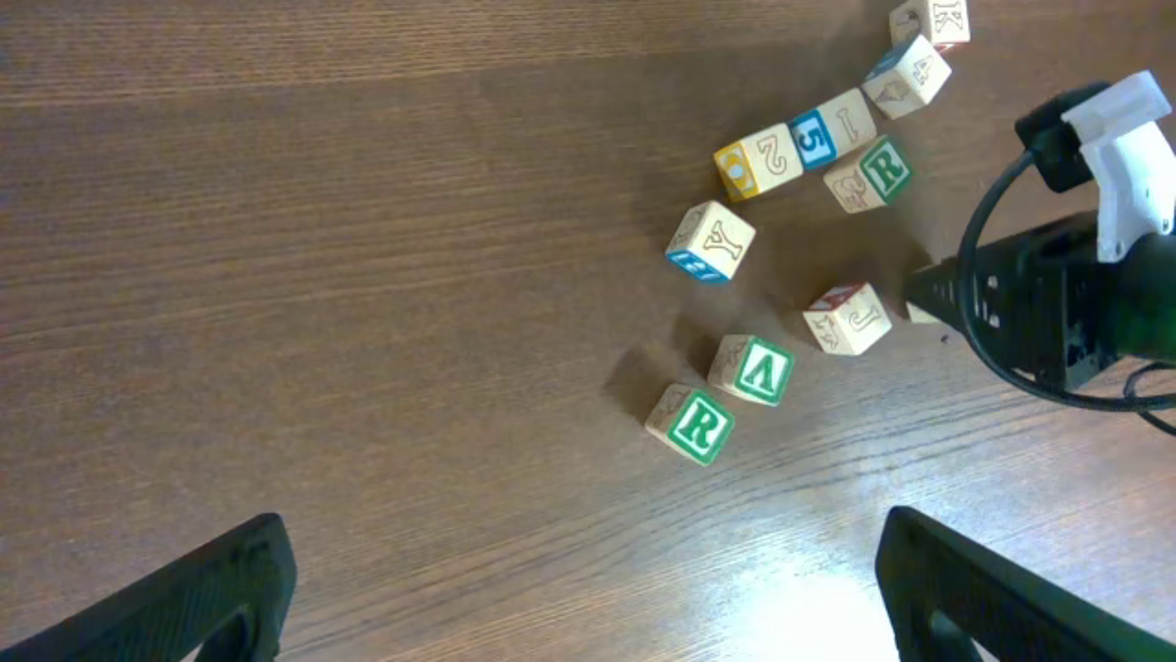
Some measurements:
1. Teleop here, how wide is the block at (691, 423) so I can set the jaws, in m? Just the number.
0.040
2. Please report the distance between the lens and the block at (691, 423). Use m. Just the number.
0.305
